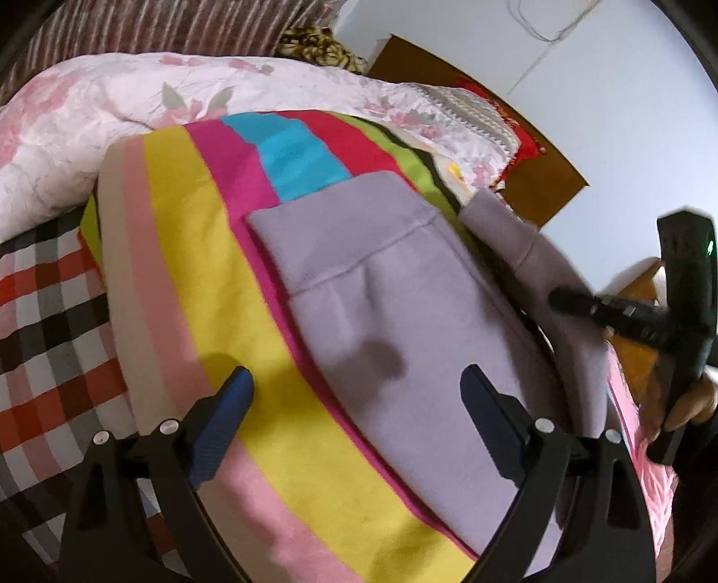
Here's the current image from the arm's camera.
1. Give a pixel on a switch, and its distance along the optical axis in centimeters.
no switch in view
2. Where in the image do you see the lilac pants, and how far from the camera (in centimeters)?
[394, 322], 14 centimetres
